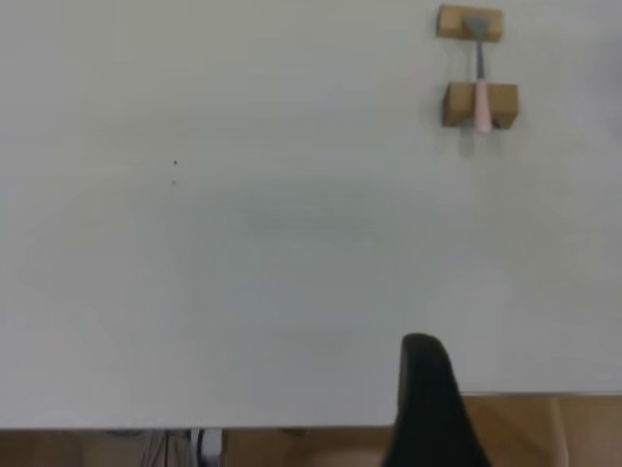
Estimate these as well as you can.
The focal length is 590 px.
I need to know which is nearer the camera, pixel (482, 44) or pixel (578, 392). Pixel (578, 392)
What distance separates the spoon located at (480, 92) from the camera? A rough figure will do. Approx. 518 millimeters
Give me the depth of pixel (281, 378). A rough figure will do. Approx. 468 millimeters
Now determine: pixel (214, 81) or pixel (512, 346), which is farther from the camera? Pixel (214, 81)
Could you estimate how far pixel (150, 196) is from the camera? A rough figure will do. Approx. 522 millimeters
